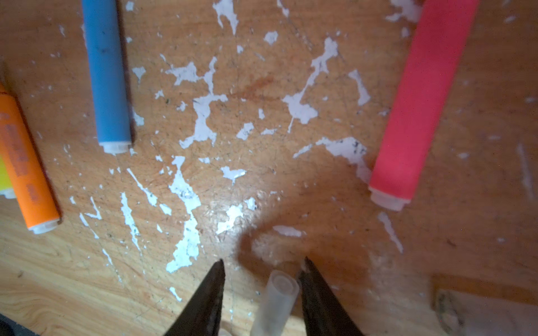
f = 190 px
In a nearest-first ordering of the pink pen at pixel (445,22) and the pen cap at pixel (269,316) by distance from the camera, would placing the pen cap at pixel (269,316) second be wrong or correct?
correct
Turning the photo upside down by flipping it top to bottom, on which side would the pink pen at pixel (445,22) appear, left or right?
right
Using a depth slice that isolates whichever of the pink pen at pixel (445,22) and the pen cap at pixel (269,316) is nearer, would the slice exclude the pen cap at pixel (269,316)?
yes
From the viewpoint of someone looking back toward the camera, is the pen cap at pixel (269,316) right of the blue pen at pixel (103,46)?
no
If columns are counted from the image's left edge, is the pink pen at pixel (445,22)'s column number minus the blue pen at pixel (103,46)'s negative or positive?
positive
